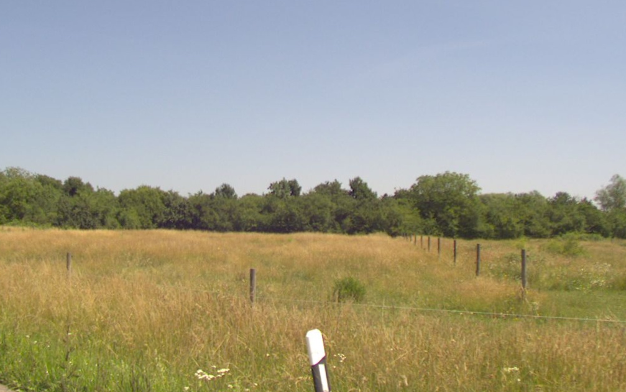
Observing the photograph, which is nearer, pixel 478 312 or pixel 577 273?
pixel 478 312

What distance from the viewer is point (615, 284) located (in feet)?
87.0

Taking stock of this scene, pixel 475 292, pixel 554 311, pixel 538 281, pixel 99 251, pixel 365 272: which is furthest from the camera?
pixel 99 251

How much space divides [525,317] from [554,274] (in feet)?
41.9

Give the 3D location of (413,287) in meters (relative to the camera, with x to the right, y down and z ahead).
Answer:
(3.76, 3.40, 24.84)

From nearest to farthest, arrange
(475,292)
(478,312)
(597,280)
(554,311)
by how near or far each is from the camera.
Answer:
(554,311)
(478,312)
(475,292)
(597,280)

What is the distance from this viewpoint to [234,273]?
84.7 ft

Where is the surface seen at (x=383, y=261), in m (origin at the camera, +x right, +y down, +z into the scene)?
(3.30, 3.10, 31.14)

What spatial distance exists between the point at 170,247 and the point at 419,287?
2306 cm

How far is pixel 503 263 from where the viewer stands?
33.0m

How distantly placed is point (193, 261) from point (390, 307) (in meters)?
16.6

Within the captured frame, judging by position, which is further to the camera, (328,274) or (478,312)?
(328,274)

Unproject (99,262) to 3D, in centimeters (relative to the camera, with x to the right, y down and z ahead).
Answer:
(-1015, 308, 2843)

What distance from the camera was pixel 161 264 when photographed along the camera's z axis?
31.8m

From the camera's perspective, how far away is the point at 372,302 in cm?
2064

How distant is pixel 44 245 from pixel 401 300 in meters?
26.6

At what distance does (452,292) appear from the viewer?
21850 mm

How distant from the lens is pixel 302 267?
3219 centimetres

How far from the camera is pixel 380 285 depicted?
2636 centimetres

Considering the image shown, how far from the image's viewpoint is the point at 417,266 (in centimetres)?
3473

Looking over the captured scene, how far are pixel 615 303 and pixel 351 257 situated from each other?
15507 millimetres

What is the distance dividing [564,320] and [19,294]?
1308 centimetres

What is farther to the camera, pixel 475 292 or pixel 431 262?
pixel 431 262
